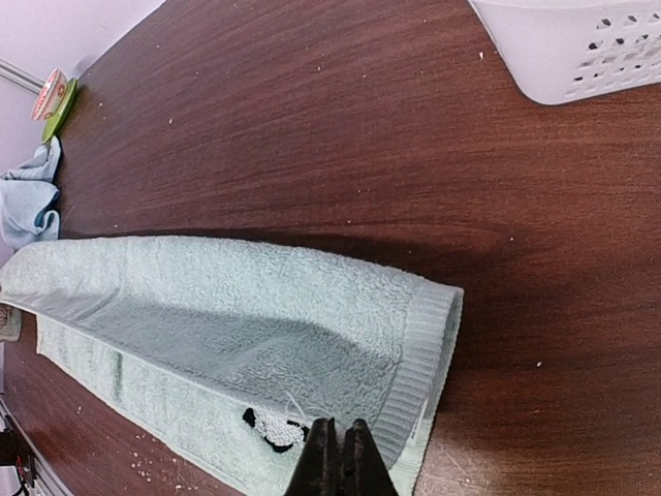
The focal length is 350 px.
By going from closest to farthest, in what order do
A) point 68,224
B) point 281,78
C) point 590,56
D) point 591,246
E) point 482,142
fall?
point 590,56
point 591,246
point 482,142
point 281,78
point 68,224

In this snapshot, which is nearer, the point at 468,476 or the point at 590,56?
the point at 590,56

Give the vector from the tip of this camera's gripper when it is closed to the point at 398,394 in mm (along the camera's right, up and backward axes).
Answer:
(21, 0, -27)

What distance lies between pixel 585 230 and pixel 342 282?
0.361 feet

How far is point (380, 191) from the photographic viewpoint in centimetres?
17.5

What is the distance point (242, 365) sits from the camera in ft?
0.512

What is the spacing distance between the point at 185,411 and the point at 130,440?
0.092 m

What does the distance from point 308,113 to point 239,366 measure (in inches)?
6.04

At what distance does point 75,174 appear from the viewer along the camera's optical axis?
1.288ft

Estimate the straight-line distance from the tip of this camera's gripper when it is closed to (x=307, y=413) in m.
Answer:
0.037

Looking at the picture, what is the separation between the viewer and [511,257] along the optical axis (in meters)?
0.139

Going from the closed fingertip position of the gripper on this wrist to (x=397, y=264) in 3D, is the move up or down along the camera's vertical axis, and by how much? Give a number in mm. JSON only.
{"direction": "up", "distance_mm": 46}

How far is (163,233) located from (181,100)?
13.3 centimetres

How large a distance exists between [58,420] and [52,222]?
27.0cm

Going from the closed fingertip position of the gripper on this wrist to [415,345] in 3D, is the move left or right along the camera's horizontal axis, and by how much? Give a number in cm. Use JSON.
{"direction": "right", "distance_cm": 2.8}

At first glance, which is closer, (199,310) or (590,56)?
(590,56)

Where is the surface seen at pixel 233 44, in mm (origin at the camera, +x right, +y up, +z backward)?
(-93, 183, -274)

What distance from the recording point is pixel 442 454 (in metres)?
0.131

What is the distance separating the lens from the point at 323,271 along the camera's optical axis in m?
0.153

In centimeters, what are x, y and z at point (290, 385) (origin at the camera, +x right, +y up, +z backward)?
(-1.9, -5.9, -13.9)

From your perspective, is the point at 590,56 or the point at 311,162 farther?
the point at 311,162

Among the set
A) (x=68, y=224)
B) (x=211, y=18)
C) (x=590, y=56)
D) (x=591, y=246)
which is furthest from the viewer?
(x=68, y=224)

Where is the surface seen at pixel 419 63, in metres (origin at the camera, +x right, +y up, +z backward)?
(0.049, 0.106, -0.182)

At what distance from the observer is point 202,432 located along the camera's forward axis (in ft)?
0.618

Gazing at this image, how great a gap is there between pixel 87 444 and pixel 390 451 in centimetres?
34.0

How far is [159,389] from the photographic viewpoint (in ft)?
0.697

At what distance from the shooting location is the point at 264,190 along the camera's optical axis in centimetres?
21.0
